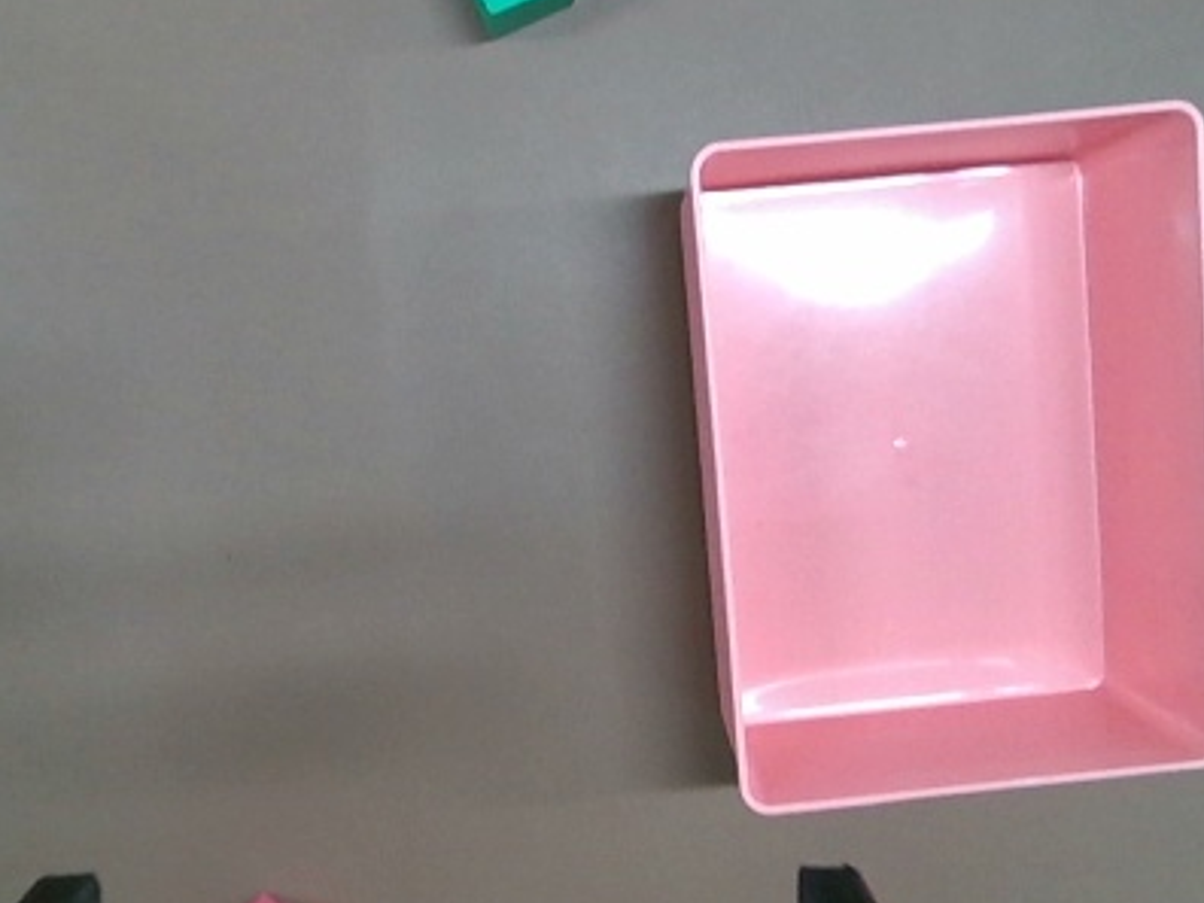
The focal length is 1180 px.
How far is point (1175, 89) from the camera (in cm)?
63.6
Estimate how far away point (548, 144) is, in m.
0.63
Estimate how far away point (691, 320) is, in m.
0.64
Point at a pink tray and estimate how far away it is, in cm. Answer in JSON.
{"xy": [953, 317], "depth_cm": 64.5}
